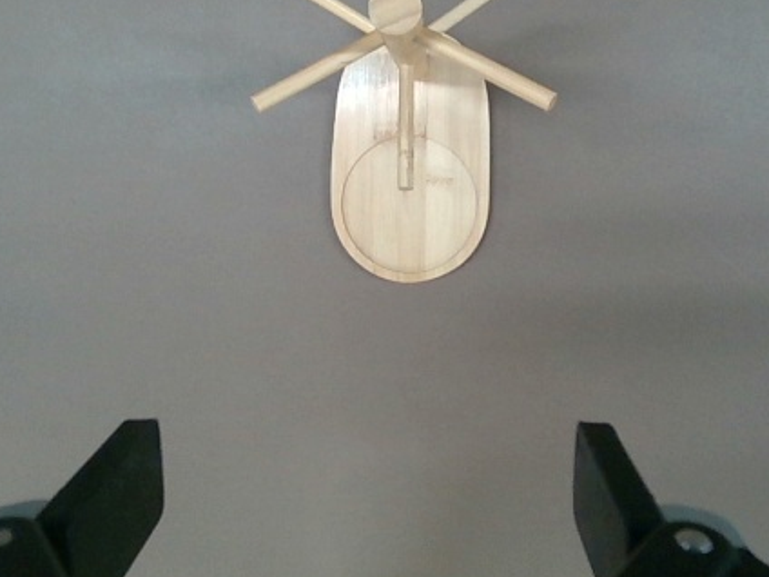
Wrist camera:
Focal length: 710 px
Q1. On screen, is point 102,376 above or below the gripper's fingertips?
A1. Above.

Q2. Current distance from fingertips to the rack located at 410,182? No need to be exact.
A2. Approx. 45 centimeters.

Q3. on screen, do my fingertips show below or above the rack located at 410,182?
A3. Below.

